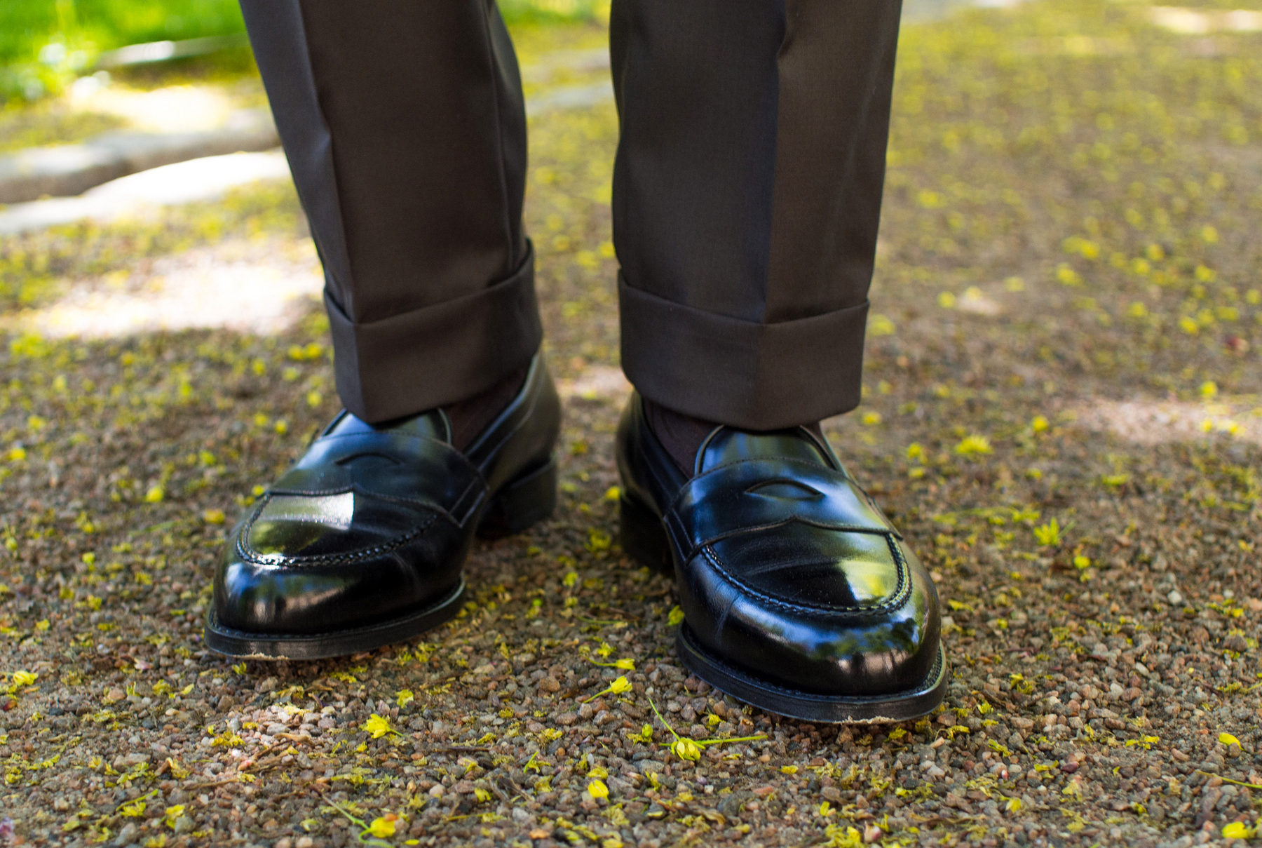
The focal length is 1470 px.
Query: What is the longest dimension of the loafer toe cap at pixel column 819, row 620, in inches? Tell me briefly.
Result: About 4.2 inches, I think.
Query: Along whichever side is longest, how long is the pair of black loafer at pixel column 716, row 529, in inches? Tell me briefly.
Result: 12.2 inches.
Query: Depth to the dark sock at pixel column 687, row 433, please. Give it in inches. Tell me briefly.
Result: Its depth is about 27.7 inches.
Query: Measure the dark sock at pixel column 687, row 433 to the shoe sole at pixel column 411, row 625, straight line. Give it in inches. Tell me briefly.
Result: Estimated: 6.2 inches.
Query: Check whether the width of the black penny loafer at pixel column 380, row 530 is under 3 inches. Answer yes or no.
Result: No.
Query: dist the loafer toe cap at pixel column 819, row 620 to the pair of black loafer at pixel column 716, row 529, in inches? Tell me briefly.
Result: About 2.7 inches apart.
